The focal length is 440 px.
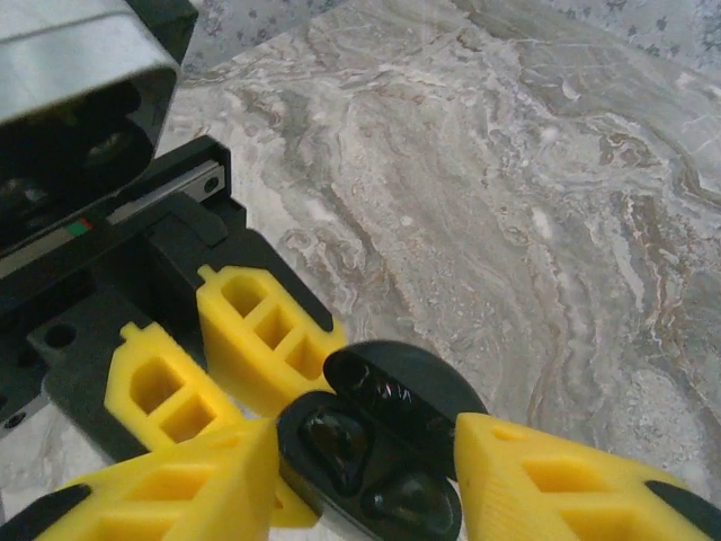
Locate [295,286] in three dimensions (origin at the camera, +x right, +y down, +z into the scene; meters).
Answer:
(-0.019, 0.004, 0.125)

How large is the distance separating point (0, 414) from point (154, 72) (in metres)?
0.098

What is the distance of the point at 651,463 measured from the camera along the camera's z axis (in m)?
0.267

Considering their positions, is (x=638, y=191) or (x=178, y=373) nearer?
(x=178, y=373)

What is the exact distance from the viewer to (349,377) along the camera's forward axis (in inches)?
4.06

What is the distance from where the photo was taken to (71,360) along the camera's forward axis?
9.4 centimetres

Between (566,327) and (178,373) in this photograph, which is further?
(566,327)

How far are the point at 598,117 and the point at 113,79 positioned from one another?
1.549 ft

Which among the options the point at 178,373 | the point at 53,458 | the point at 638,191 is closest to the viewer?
the point at 178,373

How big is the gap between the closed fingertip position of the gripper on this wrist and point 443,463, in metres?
0.021

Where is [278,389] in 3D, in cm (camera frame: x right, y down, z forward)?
(-2.2, 3.1, 11.4)

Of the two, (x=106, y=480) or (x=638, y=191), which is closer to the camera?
(x=106, y=480)

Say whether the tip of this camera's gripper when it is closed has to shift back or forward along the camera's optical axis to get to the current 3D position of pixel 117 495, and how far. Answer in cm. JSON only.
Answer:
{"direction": "back", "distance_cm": 3.1}

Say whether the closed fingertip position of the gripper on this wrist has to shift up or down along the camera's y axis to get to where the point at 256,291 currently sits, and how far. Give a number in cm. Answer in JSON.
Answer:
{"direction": "up", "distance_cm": 3.0}

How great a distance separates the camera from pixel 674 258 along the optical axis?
33.9cm

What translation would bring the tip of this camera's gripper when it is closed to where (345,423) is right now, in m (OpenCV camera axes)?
(-0.005, 0.000, 0.008)

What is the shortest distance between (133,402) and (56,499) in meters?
0.034

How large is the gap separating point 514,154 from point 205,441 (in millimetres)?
405

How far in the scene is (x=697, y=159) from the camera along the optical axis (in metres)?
0.388

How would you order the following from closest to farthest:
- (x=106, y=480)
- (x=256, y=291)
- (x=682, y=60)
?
1. (x=106, y=480)
2. (x=256, y=291)
3. (x=682, y=60)

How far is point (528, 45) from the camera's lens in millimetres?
506

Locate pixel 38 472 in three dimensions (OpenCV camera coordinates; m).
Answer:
(-0.229, 0.143, 0.309)

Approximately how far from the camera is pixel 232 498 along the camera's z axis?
0.066 m

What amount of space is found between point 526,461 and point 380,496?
0.123ft

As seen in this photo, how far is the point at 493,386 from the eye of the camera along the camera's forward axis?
11.94 inches

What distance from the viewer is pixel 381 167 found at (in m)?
0.429

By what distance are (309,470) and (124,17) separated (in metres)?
0.090
